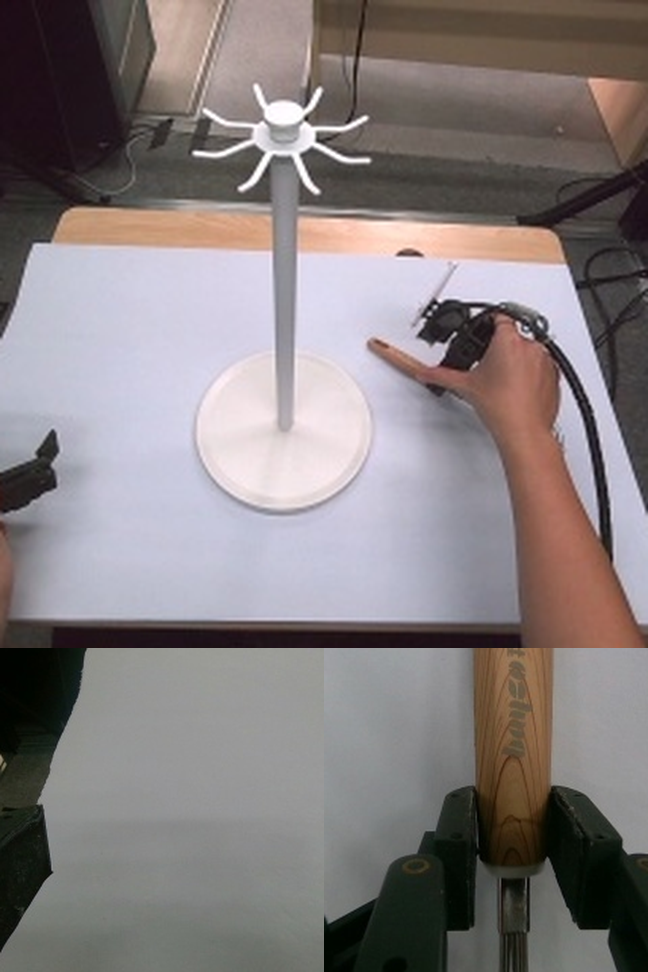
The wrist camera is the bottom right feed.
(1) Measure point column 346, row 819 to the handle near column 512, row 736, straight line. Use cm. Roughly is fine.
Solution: Approximately 7 cm.
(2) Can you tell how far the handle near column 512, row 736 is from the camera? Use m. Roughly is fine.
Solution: Approximately 0.08 m.
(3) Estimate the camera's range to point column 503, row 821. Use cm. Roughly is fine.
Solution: Approximately 8 cm.
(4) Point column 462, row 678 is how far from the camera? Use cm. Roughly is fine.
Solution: Approximately 11 cm.
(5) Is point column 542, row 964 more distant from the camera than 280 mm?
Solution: No.
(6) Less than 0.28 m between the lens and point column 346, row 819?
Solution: Yes.
